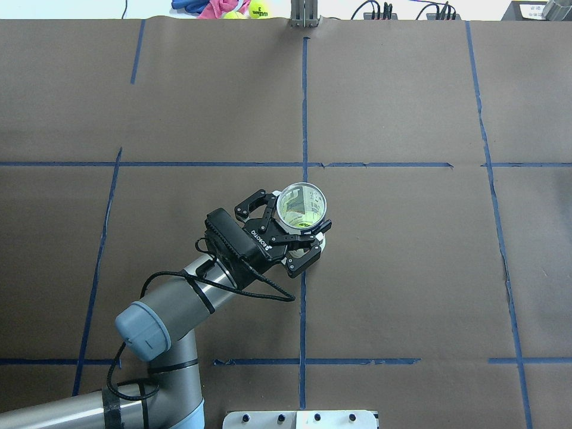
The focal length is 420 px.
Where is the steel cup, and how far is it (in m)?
(554, 10), 1.077 m
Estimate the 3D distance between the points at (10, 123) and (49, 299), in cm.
42.8
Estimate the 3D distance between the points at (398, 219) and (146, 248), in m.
0.510
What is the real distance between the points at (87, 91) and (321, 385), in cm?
82.8
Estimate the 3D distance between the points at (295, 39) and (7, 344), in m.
0.879
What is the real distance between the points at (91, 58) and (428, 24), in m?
0.821
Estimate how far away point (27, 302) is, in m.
0.789
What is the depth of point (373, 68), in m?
0.989
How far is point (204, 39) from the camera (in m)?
1.021
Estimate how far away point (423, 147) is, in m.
0.919
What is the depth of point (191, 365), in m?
0.633
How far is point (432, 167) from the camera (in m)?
0.896
